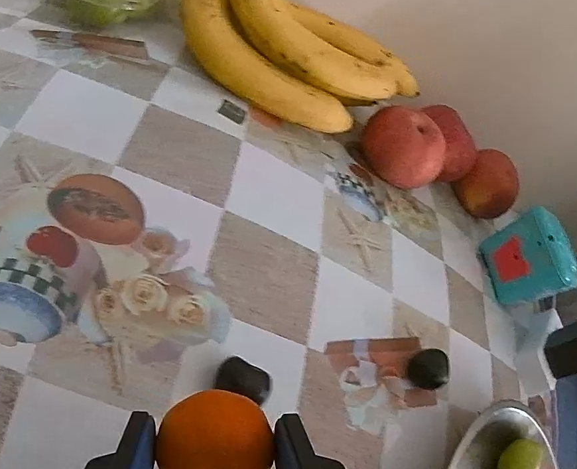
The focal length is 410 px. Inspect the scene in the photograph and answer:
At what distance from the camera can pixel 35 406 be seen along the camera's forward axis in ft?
0.433

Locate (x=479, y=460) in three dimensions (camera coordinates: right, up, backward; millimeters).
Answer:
(159, -164, -260)

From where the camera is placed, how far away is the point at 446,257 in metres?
0.351

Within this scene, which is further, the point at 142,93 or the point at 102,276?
the point at 142,93

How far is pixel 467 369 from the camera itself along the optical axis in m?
0.296

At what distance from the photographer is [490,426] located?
261 millimetres

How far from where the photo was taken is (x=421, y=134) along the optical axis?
323 mm

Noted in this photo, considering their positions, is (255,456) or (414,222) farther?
(414,222)

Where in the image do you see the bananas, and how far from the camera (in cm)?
(269, 42), 28.0 cm

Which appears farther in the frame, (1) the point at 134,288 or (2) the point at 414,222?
(2) the point at 414,222

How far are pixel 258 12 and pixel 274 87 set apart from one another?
0.195 ft

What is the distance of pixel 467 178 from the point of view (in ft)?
1.364

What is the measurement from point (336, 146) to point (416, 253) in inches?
4.28

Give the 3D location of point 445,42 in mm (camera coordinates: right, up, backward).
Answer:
(173, 210, -381)

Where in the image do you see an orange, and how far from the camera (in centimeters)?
(215,446), 9.8 centimeters

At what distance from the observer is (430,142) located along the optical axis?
323 millimetres

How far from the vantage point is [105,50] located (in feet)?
0.856

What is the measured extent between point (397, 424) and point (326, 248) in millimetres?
121

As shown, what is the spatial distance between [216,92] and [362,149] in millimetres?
136
